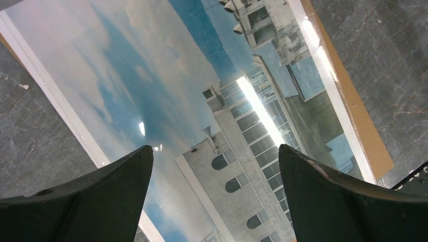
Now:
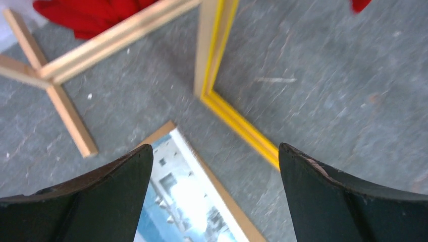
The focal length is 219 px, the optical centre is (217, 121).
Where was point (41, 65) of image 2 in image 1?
out of view
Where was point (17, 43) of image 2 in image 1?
out of view
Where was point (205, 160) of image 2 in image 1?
out of view
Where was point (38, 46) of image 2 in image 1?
out of view
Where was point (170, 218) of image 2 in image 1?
[238, 27]
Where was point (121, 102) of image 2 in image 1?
out of view
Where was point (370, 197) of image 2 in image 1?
on the gripper
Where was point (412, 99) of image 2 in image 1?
out of view
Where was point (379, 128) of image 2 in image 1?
out of view
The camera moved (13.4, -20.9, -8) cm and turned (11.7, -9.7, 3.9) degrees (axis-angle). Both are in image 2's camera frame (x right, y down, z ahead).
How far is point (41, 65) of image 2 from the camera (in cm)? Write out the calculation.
Match in image 1: out of view, so can't triangulate
Depth by eye ≈ 33.5 cm
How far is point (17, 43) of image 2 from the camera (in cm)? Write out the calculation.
Match in image 1: out of view, so can't triangulate
Depth by eye ≈ 36.6 cm
